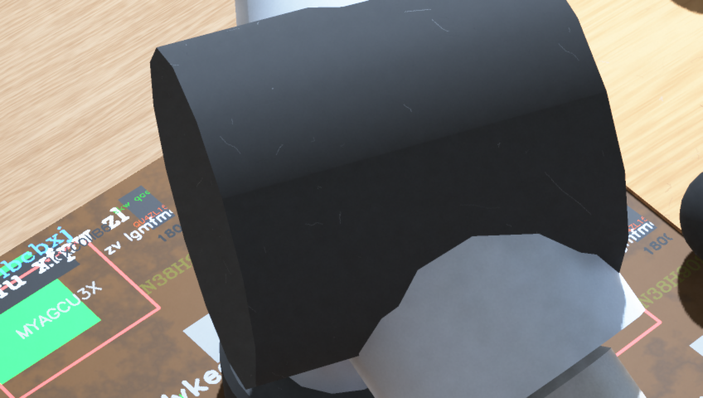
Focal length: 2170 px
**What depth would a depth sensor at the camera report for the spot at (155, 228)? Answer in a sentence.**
In camera coordinates, the spot at (155, 228) has a depth of 1.199 m.

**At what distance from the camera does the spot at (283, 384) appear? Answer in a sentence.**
The camera depth at the spot at (283, 384) is 1.076 m.

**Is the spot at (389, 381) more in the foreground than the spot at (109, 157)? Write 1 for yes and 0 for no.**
1

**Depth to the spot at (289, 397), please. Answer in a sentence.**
The camera is separated from the spot at (289, 397) by 1.070 m.

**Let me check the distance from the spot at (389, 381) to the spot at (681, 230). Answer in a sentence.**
The real-world distance between the spot at (389, 381) and the spot at (681, 230) is approximately 0.617 m.

